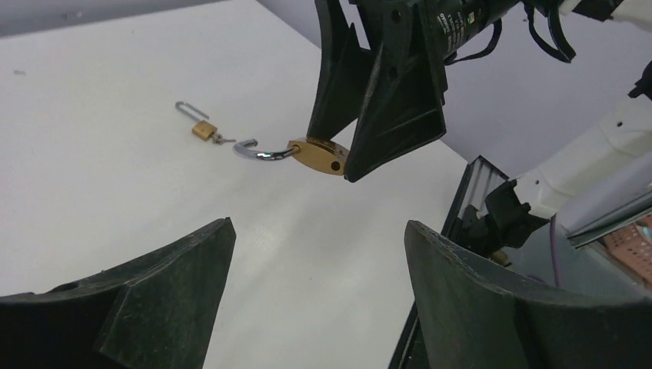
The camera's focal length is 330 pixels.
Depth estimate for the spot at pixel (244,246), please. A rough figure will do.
435 mm.

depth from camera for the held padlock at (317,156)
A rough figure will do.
249 mm.

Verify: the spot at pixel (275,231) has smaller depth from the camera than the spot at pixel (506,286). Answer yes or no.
No

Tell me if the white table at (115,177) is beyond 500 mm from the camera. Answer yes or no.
No

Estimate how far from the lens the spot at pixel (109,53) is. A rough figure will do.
Somewhere near 533 mm.

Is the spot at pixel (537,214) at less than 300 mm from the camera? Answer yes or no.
No

